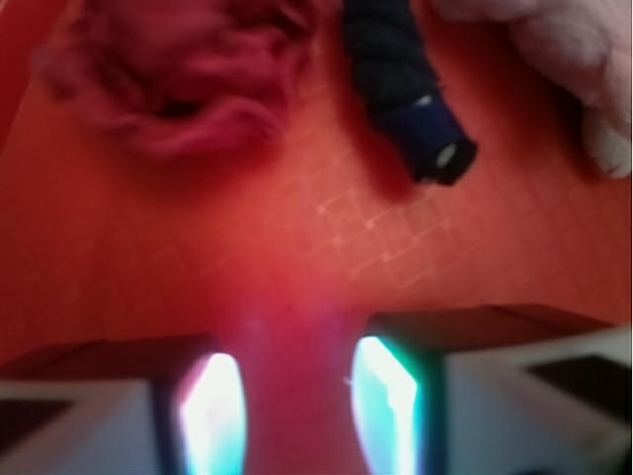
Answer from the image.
Input: Give the depth of the spot at pixel 428,19 relative to the camera. [cm] No need to be exact.
Output: 7 cm
Input: In this picture, how far from the camera is the spot at pixel 24,234? [cm] No need to be exact.
Output: 7 cm
Input: Where along the depth axis is the spot at pixel 183,216, counting from the camera? [cm] No need to be exact.
Output: 7 cm
Input: Depth to the spot at pixel 337,370, please. [cm] No need to be exact.
Output: 7 cm
Input: What distance separates the spot at pixel 114,217 from the camera? [cm] No need to be exact.
Output: 7 cm
Input: How far away from the viewer does the spot at pixel 286,207 sit? [cm] No need to be exact.
Output: 7 cm
